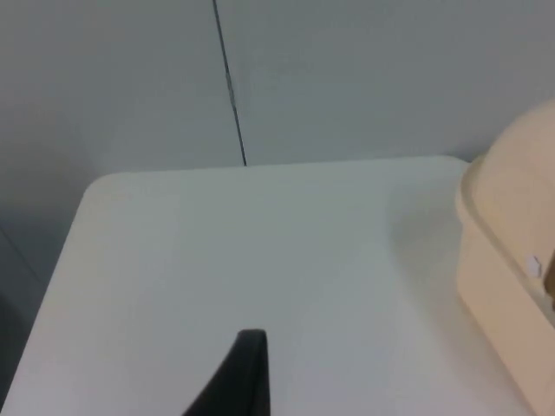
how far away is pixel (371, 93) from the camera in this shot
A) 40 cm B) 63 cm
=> B) 63 cm
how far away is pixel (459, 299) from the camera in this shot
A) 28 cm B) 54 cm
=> B) 54 cm
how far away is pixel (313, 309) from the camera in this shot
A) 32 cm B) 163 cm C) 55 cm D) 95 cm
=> C) 55 cm
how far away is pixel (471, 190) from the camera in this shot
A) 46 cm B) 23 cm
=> A) 46 cm
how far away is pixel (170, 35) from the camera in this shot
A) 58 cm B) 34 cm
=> A) 58 cm
